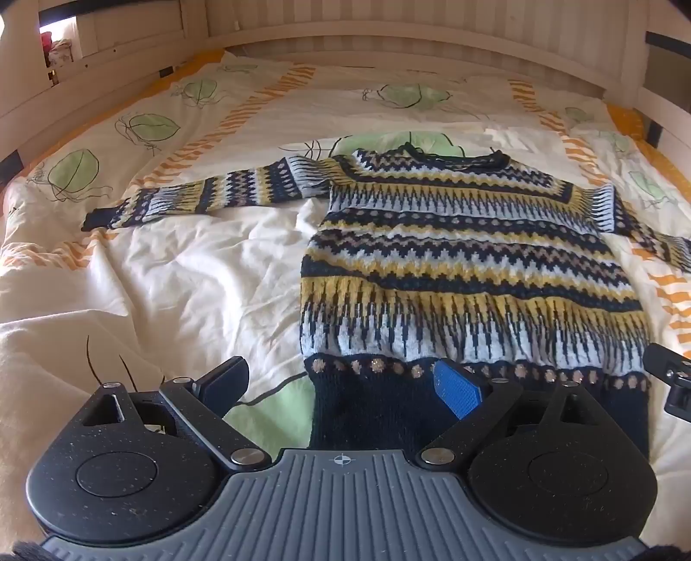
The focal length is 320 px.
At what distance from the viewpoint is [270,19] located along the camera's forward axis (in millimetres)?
989

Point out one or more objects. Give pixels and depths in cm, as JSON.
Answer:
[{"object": "rumpled duvet cover", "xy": [182, 268], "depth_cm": 33.0}]

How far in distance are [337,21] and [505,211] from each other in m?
1.15

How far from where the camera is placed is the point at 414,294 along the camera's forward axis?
291 mm

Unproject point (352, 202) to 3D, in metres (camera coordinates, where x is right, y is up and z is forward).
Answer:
(0.014, 0.112, 0.406)

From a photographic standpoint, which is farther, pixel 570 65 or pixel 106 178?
pixel 570 65

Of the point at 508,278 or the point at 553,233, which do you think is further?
the point at 553,233

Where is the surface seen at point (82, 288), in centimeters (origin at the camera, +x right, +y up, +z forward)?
(-29.4, 0.1, 28.0)

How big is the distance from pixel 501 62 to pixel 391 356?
4.410ft

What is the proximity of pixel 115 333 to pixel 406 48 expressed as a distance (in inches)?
53.46

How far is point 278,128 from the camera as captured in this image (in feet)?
2.07

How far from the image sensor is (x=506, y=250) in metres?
0.31

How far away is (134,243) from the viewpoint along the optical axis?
1.199ft

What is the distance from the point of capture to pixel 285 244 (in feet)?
1.15

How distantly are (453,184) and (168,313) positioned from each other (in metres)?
0.41

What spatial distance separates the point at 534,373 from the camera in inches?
8.48

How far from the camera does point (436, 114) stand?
0.69 meters

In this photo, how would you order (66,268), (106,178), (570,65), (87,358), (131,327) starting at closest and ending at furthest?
(87,358)
(131,327)
(66,268)
(106,178)
(570,65)
